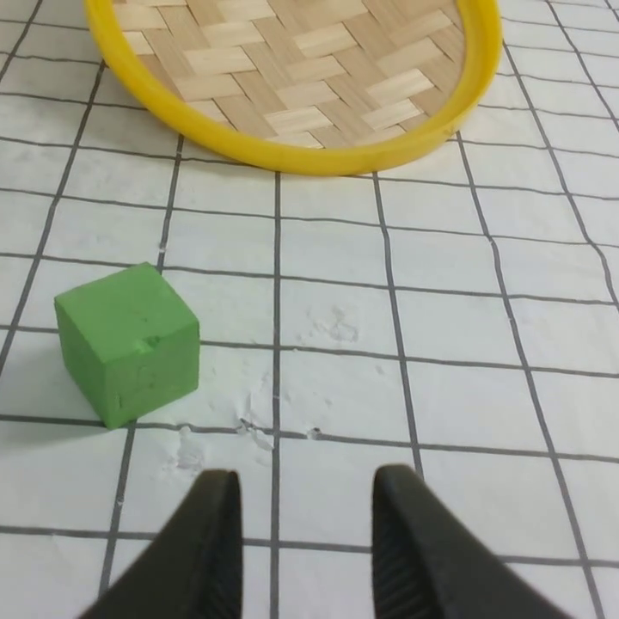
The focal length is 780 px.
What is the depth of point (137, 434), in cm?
25.5
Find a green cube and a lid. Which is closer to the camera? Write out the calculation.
Green cube: pixel (128, 341), depth: about 23.7 cm
Lid: pixel (300, 68), depth: about 41.4 cm
Compare the depths: 23.7 < 41.4
Closer: green cube
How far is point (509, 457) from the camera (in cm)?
26.3
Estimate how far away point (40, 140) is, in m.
0.367
